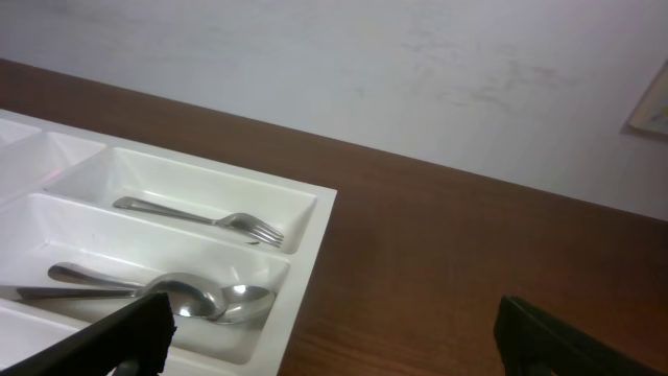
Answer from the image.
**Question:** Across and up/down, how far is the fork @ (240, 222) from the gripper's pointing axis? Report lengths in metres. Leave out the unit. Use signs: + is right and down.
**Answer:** [-0.099, 0.116]

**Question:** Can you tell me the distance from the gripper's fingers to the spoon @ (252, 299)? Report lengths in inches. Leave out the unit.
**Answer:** 8.3

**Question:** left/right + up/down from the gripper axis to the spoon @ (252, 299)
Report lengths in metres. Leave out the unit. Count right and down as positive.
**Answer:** [-0.068, 0.135]

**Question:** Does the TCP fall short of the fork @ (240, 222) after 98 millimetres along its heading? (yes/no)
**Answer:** yes

